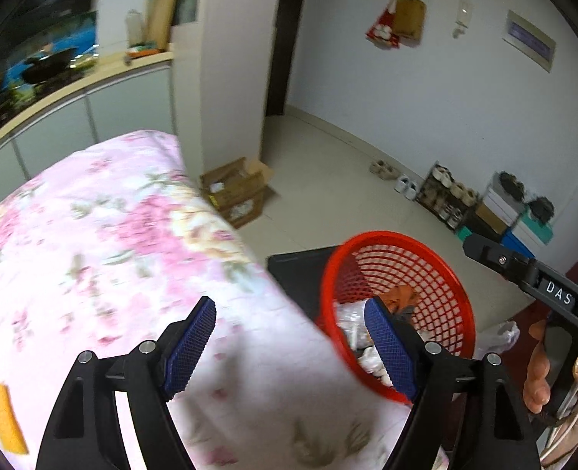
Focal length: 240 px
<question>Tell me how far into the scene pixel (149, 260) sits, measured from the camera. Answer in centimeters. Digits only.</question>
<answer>18</answer>
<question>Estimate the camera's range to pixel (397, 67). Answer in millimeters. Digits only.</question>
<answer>1277</answer>
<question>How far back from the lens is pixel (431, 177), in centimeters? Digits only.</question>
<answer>138</answer>
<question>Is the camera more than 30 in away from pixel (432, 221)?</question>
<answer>Yes.</answer>
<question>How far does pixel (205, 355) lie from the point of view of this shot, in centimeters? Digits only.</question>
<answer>14</answer>
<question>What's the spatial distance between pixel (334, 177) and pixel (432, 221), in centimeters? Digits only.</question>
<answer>76</answer>
